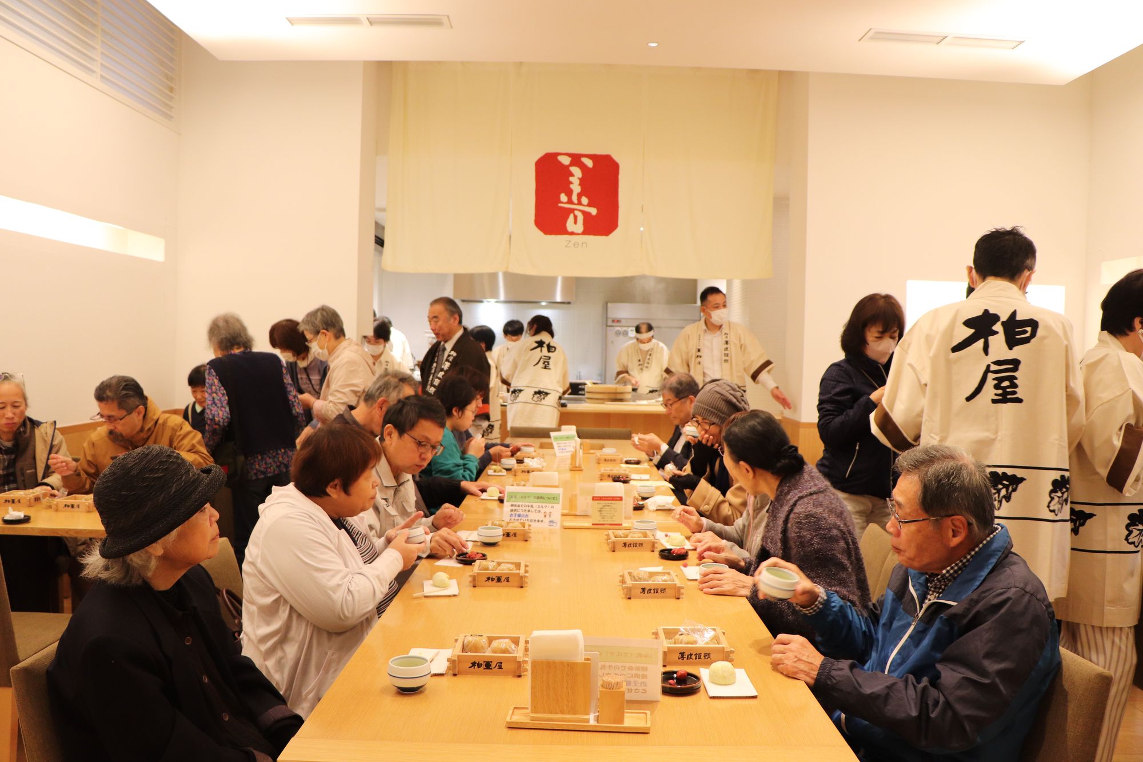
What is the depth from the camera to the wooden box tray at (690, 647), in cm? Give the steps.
Edge pixels: (662, 648), (733, 648)
Real size across the line of sight ≈ 14.7 cm
Size in pixels = 733 − 662 = 71 px
Focal length ≈ 830 px
Depth = focal length × real size ÷ size in pixels = 830 × 14.7 ÷ 71 = 171.8 cm
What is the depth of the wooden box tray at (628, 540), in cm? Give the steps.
Edge pixels: (606, 540), (656, 540)
Real size across the line of sight ≈ 16.5 cm
Size in pixels = 656 − 606 = 50 px
Depth = focal length × real size ÷ size in pixels = 830 × 16.5 ÷ 50 = 273.9 cm
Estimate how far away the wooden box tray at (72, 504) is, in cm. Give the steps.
Edge pixels: (43, 503), (93, 503)
Real size across the line of sight ≈ 21.2 cm
Size in pixels = 93 − 43 = 50 px
Depth = focal length × real size ÷ size in pixels = 830 × 21.2 ÷ 50 = 351.9 cm
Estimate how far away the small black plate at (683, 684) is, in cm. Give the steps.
Edge pixels: (661, 682), (701, 682)
Real size across the line of sight ≈ 7.7 cm
Size in pixels = 701 − 661 = 40 px
Depth = focal length × real size ÷ size in pixels = 830 × 7.7 ÷ 40 = 159.8 cm
